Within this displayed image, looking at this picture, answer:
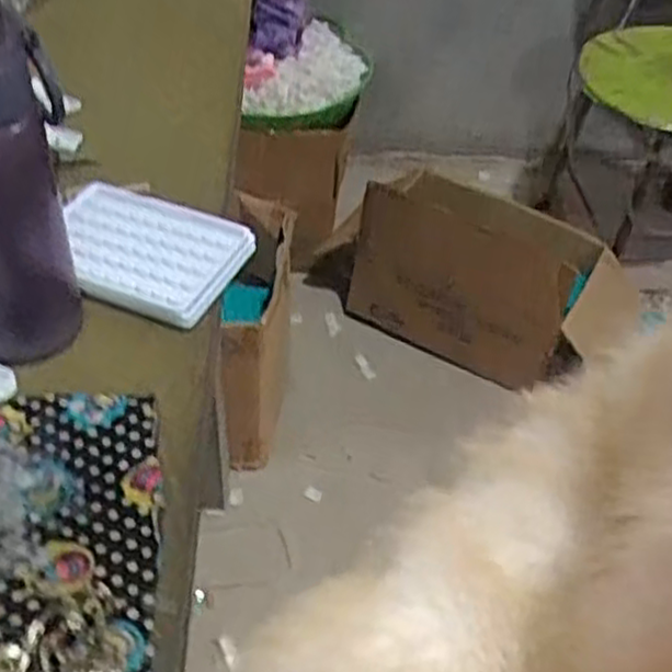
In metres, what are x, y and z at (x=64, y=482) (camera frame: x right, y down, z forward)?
(-0.145, 0.079, 0.432)

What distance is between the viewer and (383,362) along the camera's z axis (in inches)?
59.73

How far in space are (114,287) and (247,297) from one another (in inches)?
33.82

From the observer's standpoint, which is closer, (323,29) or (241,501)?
(241,501)

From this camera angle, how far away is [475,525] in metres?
0.304

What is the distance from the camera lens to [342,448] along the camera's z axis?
1347mm

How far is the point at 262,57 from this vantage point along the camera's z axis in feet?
5.258

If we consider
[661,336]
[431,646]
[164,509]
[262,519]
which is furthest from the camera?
[262,519]

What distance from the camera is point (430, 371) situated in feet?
4.927

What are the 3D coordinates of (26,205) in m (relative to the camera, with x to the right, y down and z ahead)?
(-0.172, -0.072, 0.462)

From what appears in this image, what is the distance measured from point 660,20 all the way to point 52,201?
4.586 feet

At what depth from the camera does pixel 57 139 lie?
665 mm

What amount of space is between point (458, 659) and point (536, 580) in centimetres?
4.4

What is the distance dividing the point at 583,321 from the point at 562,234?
1.144 ft

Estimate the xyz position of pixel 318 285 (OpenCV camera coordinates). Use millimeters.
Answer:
(-35, -99, 1663)

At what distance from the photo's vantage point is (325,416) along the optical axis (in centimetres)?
136.6

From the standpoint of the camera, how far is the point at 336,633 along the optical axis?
274 millimetres

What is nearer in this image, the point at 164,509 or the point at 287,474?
the point at 164,509

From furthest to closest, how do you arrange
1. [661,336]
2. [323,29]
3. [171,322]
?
1. [323,29]
2. [171,322]
3. [661,336]

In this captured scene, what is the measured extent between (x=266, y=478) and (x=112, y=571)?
0.893 meters

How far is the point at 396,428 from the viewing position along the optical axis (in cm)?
141.8

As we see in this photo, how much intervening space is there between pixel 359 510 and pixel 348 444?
4.60 inches
